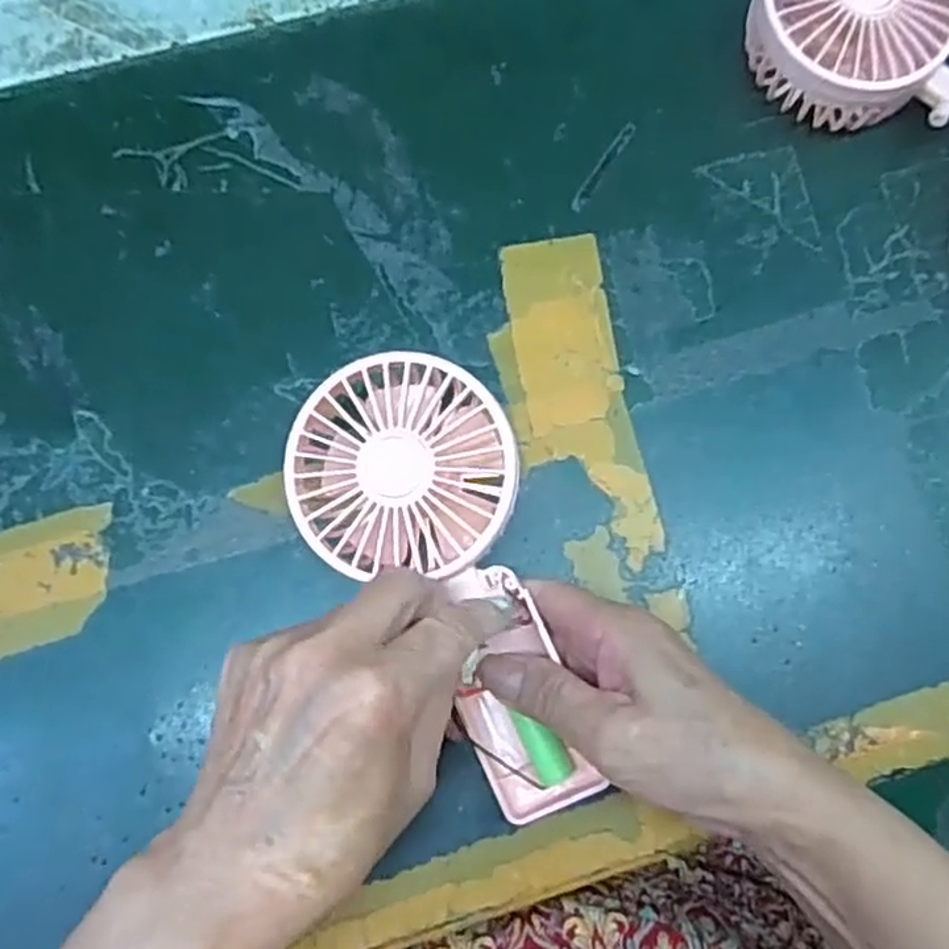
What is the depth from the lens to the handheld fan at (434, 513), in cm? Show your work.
Opposite edges: (348, 364), (568, 807)
Physical span across the line of sight ≈ 18.9 cm
Span in pixels = sqrt((568 - 348)^2 + (807 - 364)^2) = 495 px
Focal length ≈ 830 px
Distance from the camera = focal length * physical span / span in pixels = 830 * 18.9 / 495 = 31.7 cm
